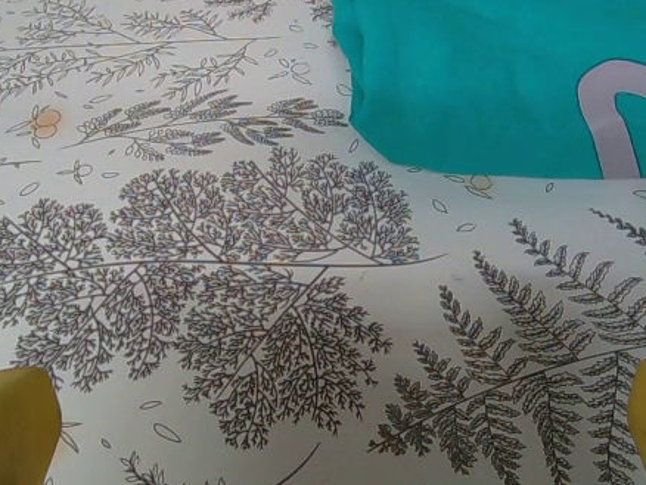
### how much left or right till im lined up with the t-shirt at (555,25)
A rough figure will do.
Right by 8 cm

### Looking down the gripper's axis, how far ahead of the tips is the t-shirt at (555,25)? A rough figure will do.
About 14 cm

